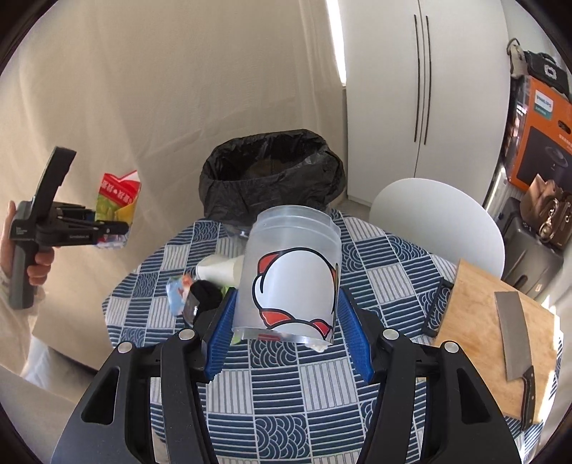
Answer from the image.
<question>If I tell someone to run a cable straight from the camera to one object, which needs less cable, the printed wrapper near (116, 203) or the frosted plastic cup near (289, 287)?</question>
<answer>the frosted plastic cup</answer>
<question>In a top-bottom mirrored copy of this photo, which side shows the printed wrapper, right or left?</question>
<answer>left</answer>
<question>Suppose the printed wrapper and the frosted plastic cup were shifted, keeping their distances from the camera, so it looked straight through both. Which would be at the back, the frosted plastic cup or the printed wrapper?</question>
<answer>the printed wrapper</answer>
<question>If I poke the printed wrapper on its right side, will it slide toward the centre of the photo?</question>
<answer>no</answer>
